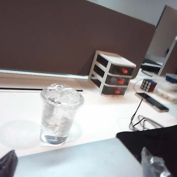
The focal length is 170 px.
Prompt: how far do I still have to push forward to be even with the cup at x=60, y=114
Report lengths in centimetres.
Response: 21.1 cm

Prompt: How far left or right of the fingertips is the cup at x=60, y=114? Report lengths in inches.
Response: Left: 2.5 in

